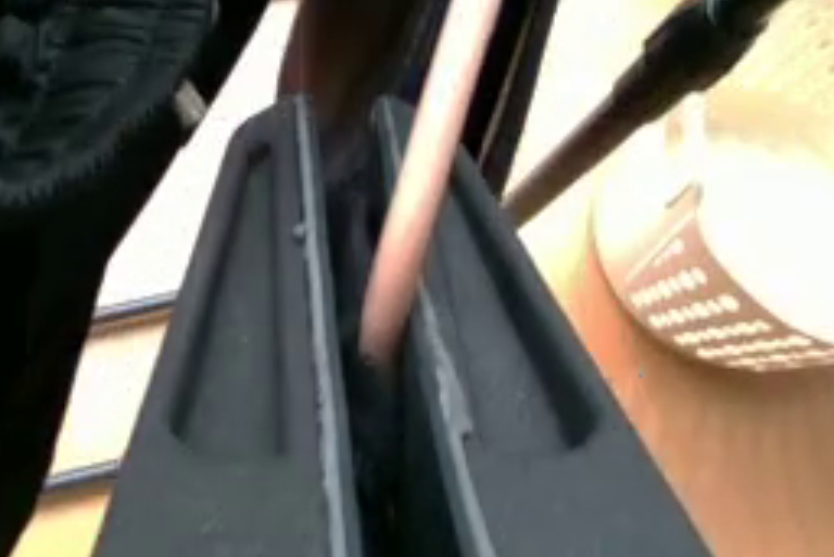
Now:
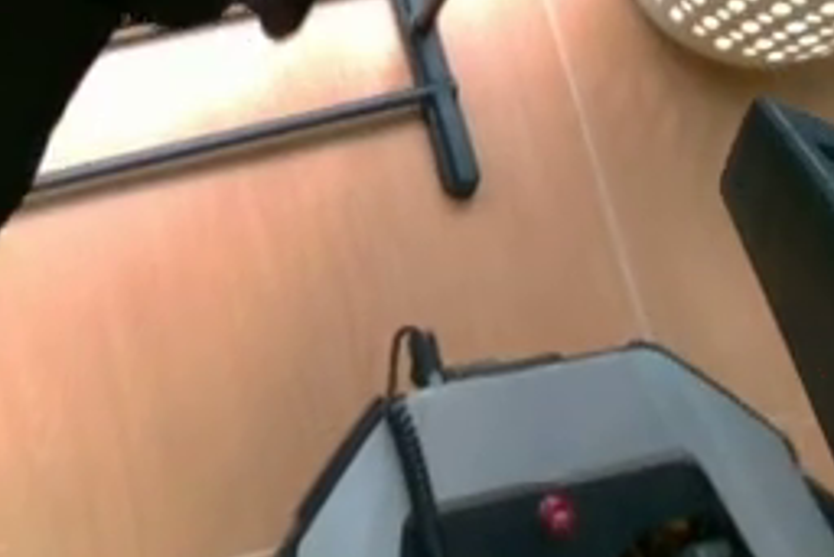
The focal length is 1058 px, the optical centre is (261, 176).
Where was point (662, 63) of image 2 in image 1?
[649, 360]
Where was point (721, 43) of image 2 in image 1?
[703, 352]
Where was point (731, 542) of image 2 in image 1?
out of view
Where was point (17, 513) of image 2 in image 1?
out of view
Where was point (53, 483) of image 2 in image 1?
out of view
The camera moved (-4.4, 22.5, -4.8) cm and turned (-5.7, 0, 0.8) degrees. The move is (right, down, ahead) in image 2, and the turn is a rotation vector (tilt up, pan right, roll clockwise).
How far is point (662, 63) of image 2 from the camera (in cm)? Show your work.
Match in image 1: (649, 360)
Lens distortion: small
Without the rotation = (649, 360) rotated by (5.7, 0, -0.8) degrees = (646, 248)
Disparity in y = 248 - 63 = 185 px
Pixels from centre = 248 - 176 = 72 px
Depth = (focal length × move down - pixels from centre × move ahead) / disparity = (1058 × 22.5 - 72 × (-4.8)) / 185 = (23805 - (-345.6)) / 185 = 24150.6 / 185 = 130.5 cm
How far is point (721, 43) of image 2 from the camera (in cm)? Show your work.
Match in image 1: (703, 352)
Lens distortion: small
Without the rotation = (703, 352) rotated by (5.7, 0, -0.8) degrees = (700, 239)
Disparity in y = 239 - 43 = 196 px
Pixels from centre = 239 - 176 = 63 px
Depth = (focal length × move down - pixels from centre × move ahead) / disparity = (1058 × 22.5 - 63 × (-4.8)) / 196 = (23805 - (-302.4)) / 196 = 24107.4 / 196 = 123.0 cm
